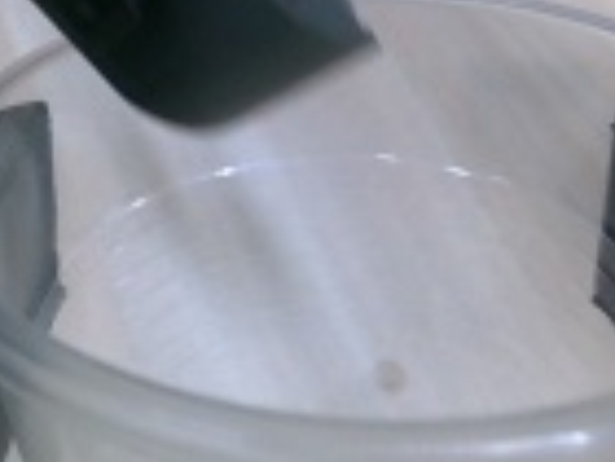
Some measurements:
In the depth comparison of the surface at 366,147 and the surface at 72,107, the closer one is the surface at 72,107.
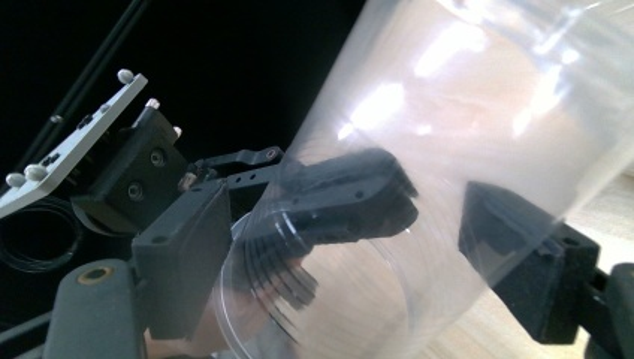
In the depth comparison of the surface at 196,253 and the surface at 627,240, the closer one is the surface at 196,253.
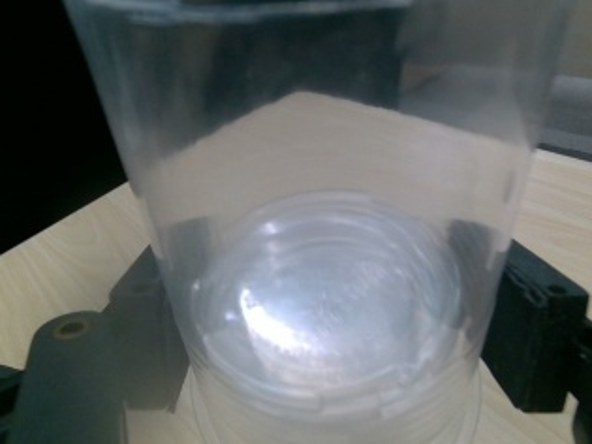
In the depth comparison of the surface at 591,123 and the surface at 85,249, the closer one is the surface at 85,249.
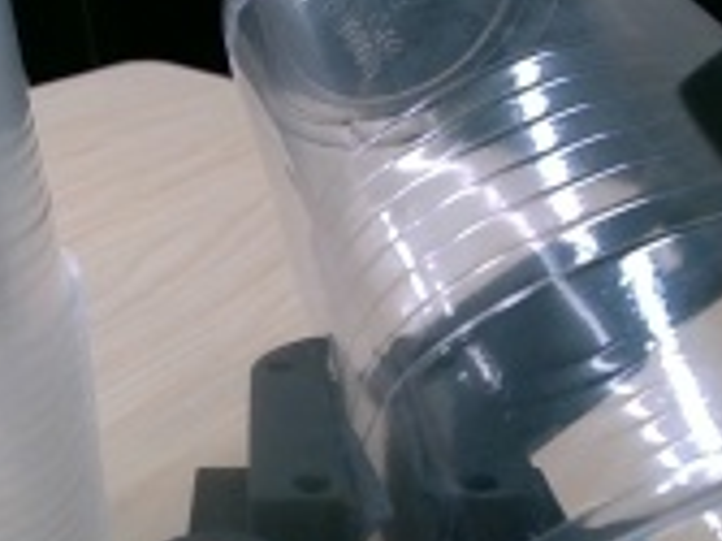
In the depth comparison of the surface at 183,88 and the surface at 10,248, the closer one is the surface at 10,248.
